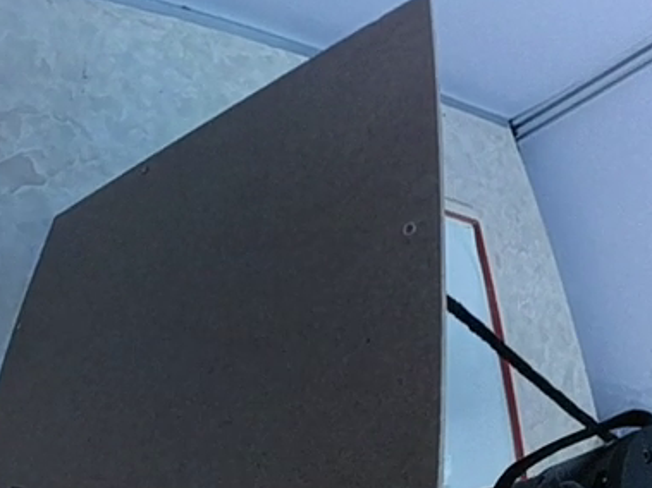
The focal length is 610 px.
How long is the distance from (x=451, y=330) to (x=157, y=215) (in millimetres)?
440

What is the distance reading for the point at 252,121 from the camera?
0.270 m

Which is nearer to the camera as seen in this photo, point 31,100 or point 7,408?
point 7,408

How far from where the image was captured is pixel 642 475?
186 mm

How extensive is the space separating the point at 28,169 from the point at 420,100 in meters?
0.316

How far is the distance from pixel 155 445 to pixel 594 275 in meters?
0.878

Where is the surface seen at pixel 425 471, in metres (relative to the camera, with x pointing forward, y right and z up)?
(0.134, 0.024, -0.053)

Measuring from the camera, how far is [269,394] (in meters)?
0.179

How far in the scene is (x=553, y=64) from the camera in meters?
0.865

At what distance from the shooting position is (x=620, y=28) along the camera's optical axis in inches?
31.31

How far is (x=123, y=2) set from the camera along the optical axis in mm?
525

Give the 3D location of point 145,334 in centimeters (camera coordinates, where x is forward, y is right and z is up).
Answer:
(24.2, -7.4, -3.8)

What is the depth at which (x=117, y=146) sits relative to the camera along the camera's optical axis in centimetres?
45.7

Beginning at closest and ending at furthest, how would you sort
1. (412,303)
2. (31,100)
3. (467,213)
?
1. (412,303)
2. (31,100)
3. (467,213)

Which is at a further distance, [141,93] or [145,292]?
[141,93]

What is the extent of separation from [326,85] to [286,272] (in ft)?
0.281

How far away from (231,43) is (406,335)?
1.660ft

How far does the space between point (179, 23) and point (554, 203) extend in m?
0.704

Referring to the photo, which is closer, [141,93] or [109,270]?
[109,270]

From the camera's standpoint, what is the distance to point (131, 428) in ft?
0.709

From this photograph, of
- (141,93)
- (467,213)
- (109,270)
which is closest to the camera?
(109,270)

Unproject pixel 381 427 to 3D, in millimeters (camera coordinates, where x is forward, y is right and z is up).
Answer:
(148, 14, -46)

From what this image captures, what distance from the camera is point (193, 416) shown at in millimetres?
196
